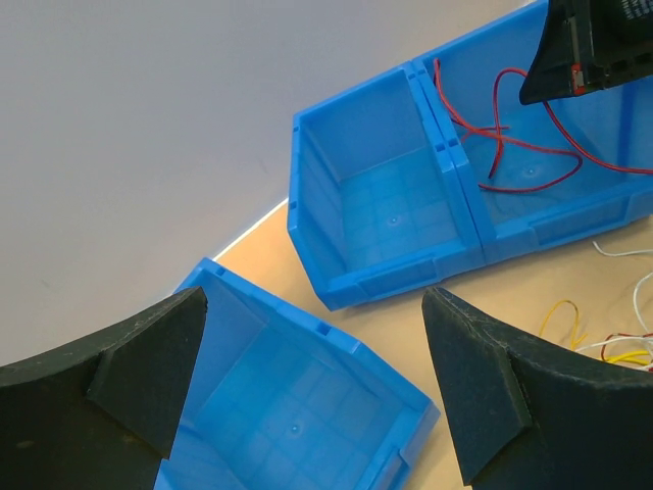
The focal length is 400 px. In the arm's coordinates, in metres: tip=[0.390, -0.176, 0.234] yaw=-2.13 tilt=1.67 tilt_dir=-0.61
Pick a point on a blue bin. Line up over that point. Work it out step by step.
Blue bin: at (382, 225)
Spot straight below the gripper: (452, 462)
Offset right in the picture: about -0.022 m
Offset up in the picture: about 0.253 m
Picture right, in the arm's axes = (cos(yaw), sin(yaw)) = (cos(-2.13), sin(-2.13)) = (-0.531, -0.848)
Picture up, in the arm's axes = (-sin(yaw), cos(yaw)) = (0.848, -0.531)
Move = offset right * picture right + offset up * picture up = -0.022 * (-0.531, -0.848) + 0.253 * (0.848, -0.531) = (0.226, -0.116) m
Target = tip + move = (0.390, -0.176) + (0.226, -0.116) = (0.616, -0.292) m
Length of the move = sqrt(0.226^2 + (-0.116)^2) = 0.254 m
Already lined up (within 0.02 m)? 0.254 >= 0.02, so no
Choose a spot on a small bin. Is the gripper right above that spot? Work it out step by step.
Small bin: at (610, 121)
Spot straight below the gripper: (452, 462)
Offset right in the picture: about 0.204 m
Offset up in the picture: about 0.224 m
Picture right, in the arm's axes = (cos(yaw), sin(yaw)) = (cos(-2.13), sin(-2.13)) = (-0.531, -0.848)
Picture up, in the arm's axes = (-sin(yaw), cos(yaw)) = (0.848, -0.531)
Move = offset right * picture right + offset up * picture up = 0.204 * (-0.531, -0.848) + 0.224 * (0.848, -0.531) = (0.082, -0.292) m
Target = tip + move = (0.390, -0.176) + (0.082, -0.292) = (0.472, -0.468) m
Length of the move = sqrt(0.082^2 + (-0.292)^2) = 0.303 m
Lined up (within 0.02 m)? 0.303 >= 0.02, so no
